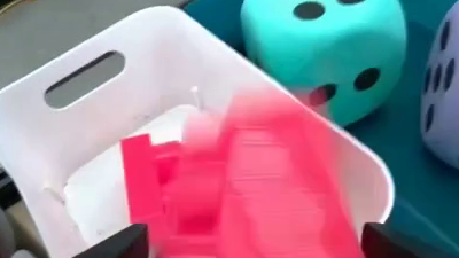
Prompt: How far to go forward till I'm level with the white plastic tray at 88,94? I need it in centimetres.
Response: 15.0 cm

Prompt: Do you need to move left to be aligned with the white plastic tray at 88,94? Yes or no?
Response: Yes

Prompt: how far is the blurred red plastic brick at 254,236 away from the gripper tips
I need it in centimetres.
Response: 1.1 cm

